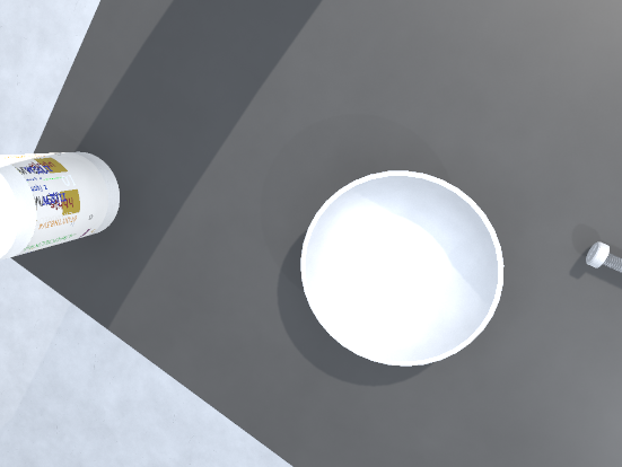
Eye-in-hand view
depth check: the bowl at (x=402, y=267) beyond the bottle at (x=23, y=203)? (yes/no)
Yes
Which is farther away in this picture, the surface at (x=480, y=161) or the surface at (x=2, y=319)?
The surface at (x=2, y=319)
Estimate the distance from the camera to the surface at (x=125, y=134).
40.4 cm
